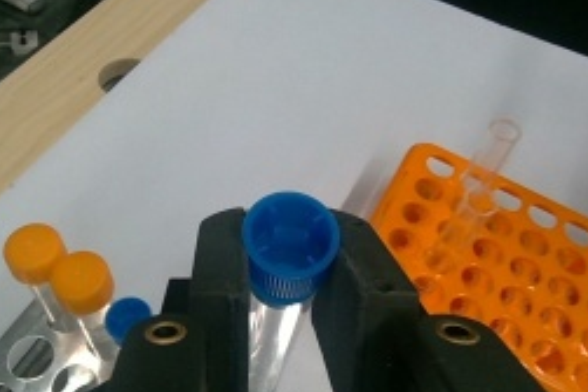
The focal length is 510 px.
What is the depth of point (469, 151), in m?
0.398
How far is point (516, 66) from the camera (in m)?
0.458
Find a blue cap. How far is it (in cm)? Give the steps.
Pixel: (291, 235)
Edge pixels: (290, 193), (290, 301)
Apparent size = 301 − 193 = 108 px
True size ≈ 2.0 cm
Depth = focal length × true size ÷ apparent size = 510 × 2.0 ÷ 108 = 9.4 cm
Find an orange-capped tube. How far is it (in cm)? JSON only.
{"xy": [80, 280], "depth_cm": 17.6}
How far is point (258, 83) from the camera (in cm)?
42.1
